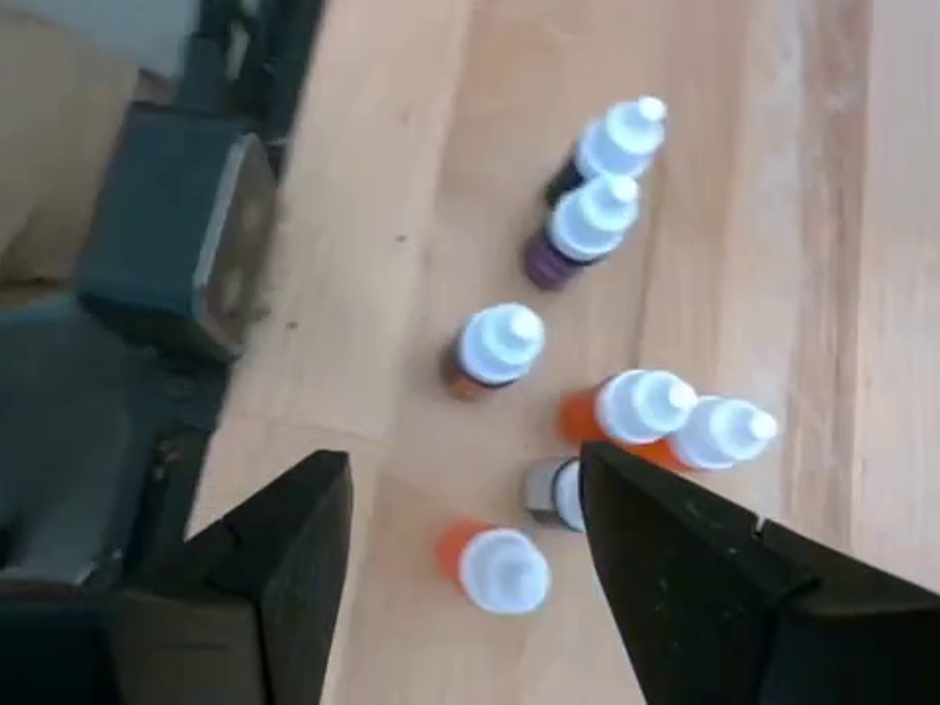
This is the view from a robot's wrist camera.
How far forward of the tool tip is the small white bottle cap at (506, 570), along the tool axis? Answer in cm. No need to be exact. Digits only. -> 1
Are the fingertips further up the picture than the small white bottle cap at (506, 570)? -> yes
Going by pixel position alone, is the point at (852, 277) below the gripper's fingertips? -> no
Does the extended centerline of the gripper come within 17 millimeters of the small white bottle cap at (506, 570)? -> no
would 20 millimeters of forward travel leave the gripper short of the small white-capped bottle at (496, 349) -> yes
